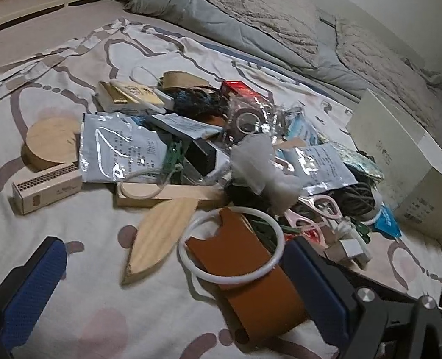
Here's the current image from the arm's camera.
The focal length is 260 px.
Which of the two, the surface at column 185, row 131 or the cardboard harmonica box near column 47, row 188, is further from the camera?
the surface at column 185, row 131

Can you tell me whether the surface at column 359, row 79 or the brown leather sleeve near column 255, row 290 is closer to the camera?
the brown leather sleeve near column 255, row 290

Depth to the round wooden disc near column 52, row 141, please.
7.7 in

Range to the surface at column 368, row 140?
19.7 in

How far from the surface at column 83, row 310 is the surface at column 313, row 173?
10.4 in

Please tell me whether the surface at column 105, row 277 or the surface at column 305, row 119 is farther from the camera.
the surface at column 305, row 119

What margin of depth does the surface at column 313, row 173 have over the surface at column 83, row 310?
6.2 in

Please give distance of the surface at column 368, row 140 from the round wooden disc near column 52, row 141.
22.3 in

